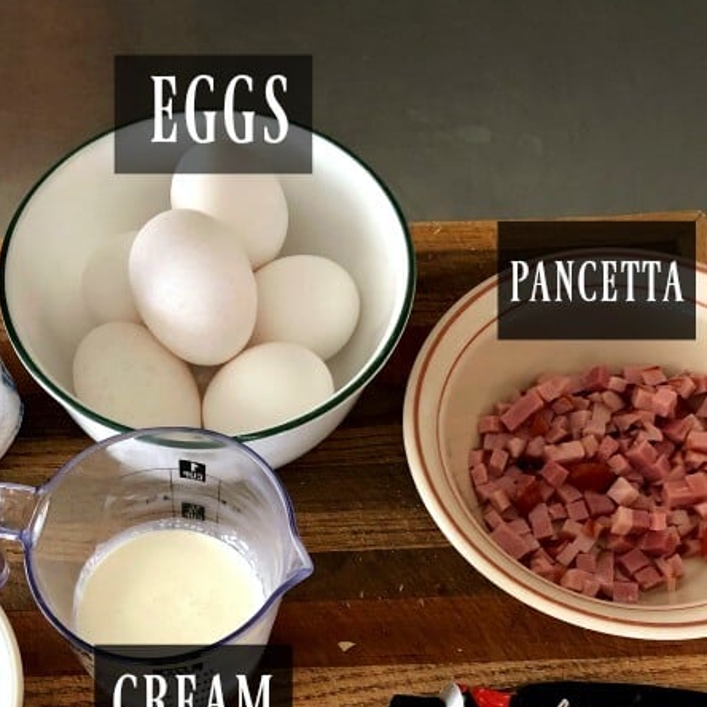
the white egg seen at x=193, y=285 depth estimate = 66.3 centimetres.
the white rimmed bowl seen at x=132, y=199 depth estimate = 71.9 centimetres.
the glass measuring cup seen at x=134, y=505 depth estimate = 69.0 centimetres.
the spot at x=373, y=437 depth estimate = 72.7 centimetres.
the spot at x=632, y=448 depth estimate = 71.8 centimetres.
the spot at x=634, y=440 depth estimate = 72.0 centimetres.
